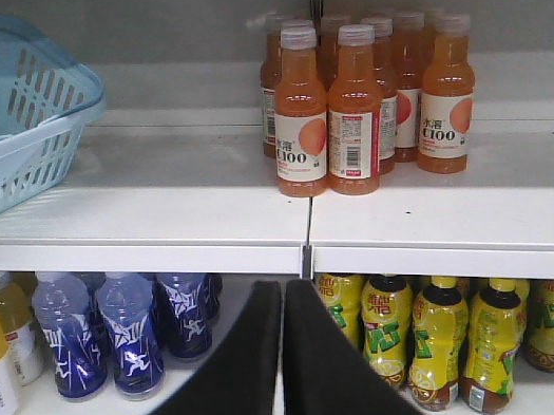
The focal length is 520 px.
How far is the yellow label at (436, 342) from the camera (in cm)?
63.3
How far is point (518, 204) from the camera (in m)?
0.601
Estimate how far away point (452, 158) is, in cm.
67.8
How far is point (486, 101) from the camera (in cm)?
80.4
